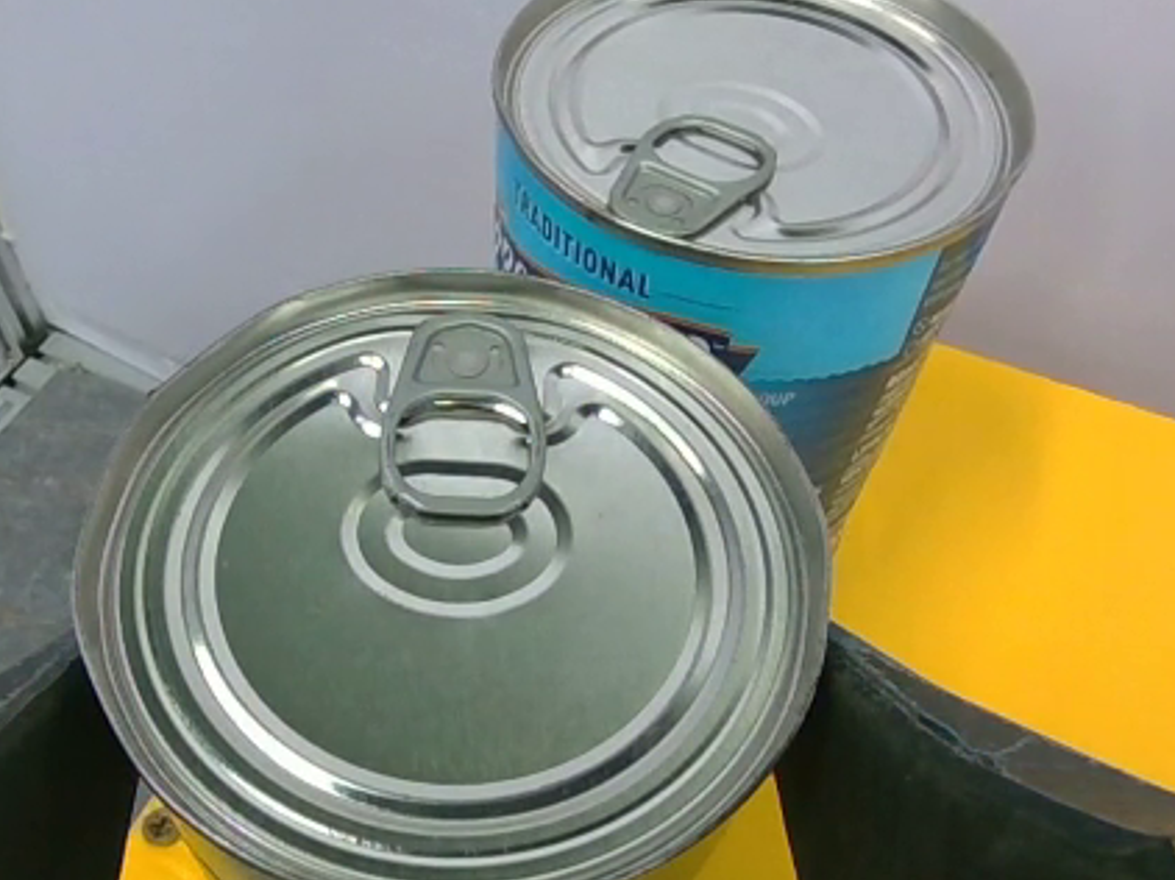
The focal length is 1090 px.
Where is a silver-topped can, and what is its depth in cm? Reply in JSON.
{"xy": [764, 143], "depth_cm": 17.1}
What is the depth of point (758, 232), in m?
0.161
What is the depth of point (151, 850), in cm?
21.6
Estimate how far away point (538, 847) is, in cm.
10.3
